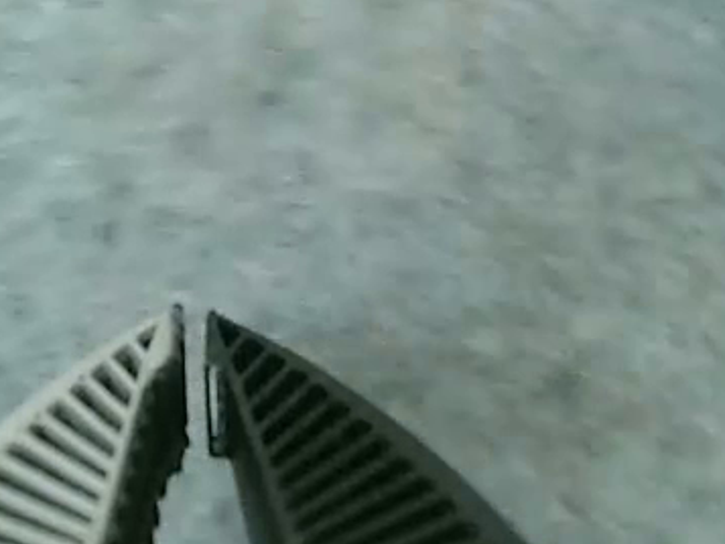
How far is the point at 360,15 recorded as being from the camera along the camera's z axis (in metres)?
0.198

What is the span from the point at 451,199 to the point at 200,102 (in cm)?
5.6

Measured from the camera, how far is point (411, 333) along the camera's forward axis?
181mm

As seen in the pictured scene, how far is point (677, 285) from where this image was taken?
0.642 ft

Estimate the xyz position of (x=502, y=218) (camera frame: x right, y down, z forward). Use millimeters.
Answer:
(29, -11, 192)

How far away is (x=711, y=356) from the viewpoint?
19.3cm

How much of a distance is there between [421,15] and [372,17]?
11 mm

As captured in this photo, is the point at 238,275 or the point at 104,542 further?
the point at 238,275

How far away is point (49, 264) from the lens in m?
0.170

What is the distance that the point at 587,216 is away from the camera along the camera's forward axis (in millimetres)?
196

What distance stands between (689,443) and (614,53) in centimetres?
8.5

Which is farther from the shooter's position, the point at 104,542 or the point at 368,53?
the point at 368,53

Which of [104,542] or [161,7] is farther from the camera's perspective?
[161,7]

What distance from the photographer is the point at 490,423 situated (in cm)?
18.0

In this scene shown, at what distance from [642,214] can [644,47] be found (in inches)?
1.58

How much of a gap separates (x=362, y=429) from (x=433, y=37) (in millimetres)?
118

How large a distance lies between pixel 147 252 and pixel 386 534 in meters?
0.099

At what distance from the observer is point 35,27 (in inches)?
7.16

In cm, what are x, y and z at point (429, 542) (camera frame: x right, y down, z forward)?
(0.6, 2.6, 8.9)

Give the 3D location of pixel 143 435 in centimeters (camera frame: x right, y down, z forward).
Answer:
(-2.5, 1.9, 10.5)

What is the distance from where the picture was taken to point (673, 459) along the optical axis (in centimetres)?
18.6
